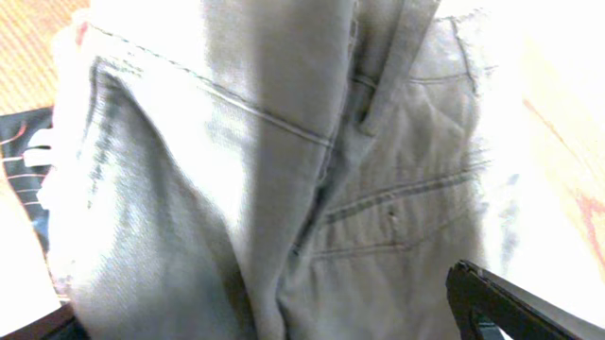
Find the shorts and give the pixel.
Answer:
(284, 161)

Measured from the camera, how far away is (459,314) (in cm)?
9.1

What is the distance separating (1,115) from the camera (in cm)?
20.2

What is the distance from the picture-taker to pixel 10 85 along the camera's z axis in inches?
8.28

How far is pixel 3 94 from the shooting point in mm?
208

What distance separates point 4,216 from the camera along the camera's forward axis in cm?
19.6

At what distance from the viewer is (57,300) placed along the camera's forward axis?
0.653ft

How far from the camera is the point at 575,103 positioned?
1.268 ft
